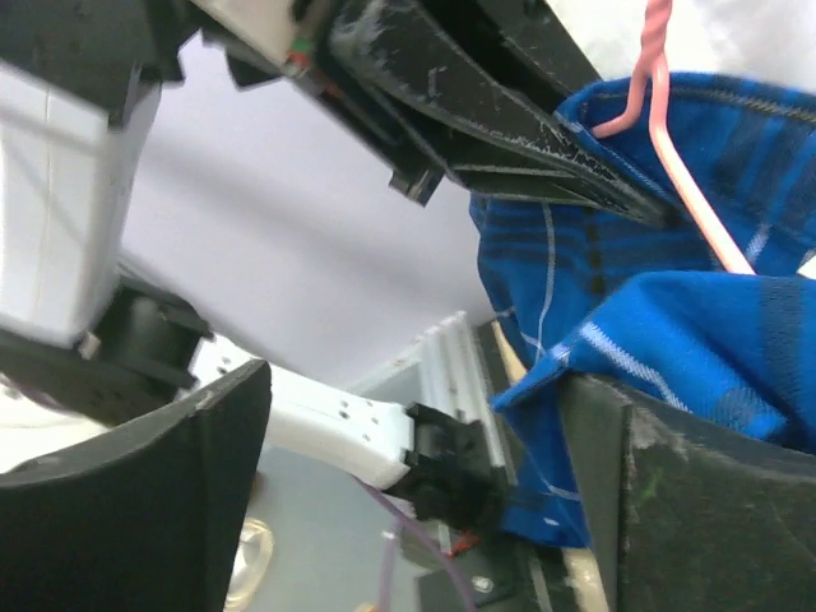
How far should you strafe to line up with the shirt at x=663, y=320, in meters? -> 0.055 m to the right
